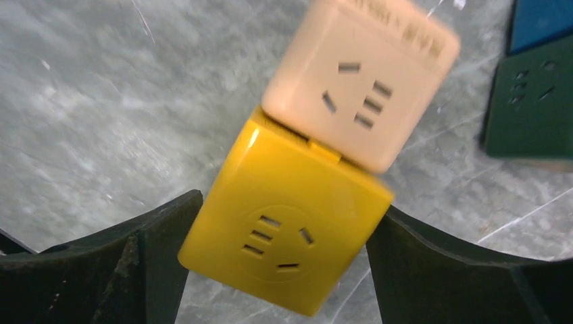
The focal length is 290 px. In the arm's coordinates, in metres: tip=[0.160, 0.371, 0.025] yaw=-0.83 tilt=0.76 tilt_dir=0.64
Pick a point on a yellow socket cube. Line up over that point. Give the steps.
Yellow socket cube: at (284, 249)
Where the gripper would land: (280, 197)
Error right in the image ≈ -0.001 m
Error up in the image ≈ -0.007 m
Image right, in the arm's axes = (cos(yaw), sin(yaw)) = (cos(-0.83), sin(-0.83)) = (0.675, -0.738)
Image up, in the arm's axes = (-sin(yaw), cos(yaw)) = (0.738, 0.675)
Move = error right * image right + error up * image up = -0.001 * (0.675, -0.738) + (-0.007) * (0.738, 0.675) = (-0.006, -0.004) m
Target = tip + move = (0.160, 0.371) + (-0.006, -0.004) = (0.154, 0.367) m
Distance to move = sqrt((-0.006)^2 + (-0.004)^2) = 0.007 m
Lined up to begin with (within 0.02 m)? 0.007 < 0.02, so yes
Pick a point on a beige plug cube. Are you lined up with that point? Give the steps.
Beige plug cube: at (357, 88)
Where the gripper would land: (280, 197)
Error right in the image ≈ 0.025 m
Error up in the image ≈ 0.049 m
Image right, in the arm's axes = (cos(yaw), sin(yaw)) = (cos(-0.83), sin(-0.83)) = (0.675, -0.738)
Image up, in the arm's axes = (-sin(yaw), cos(yaw)) = (0.738, 0.675)
Move = error right * image right + error up * image up = 0.025 * (0.675, -0.738) + 0.049 * (0.738, 0.675) = (0.053, 0.015) m
Target = tip + move = (0.160, 0.371) + (0.053, 0.015) = (0.213, 0.386) m
Distance to move = sqrt(0.053^2 + 0.015^2) = 0.055 m
Lined up (within 0.02 m)? 0.055 >= 0.02, so no
